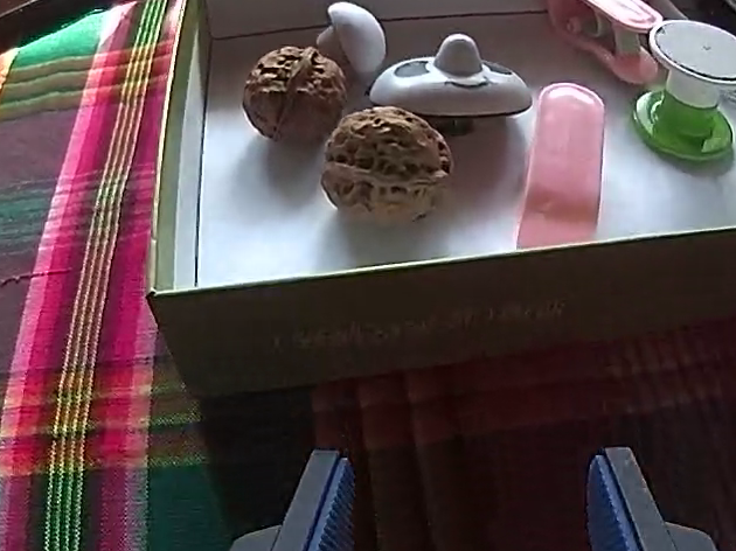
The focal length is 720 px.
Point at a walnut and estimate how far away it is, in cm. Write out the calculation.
Position in the image: (387, 160)
Edges: (327, 145), (445, 181)
Span in the image = √((445 − 327)² + (181 − 145)²) = 123 px
Physical span ≈ 3.0 cm
Depth = focal length × physical span ÷ span in the image = 720 × 3.0 ÷ 123 = 17.6 cm
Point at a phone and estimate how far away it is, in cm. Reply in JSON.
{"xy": [11, 1], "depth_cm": 23.5}
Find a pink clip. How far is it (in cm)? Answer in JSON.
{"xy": [608, 22], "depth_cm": 22.5}
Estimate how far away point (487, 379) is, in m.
0.159
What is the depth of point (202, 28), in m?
0.212
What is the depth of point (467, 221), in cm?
18.6
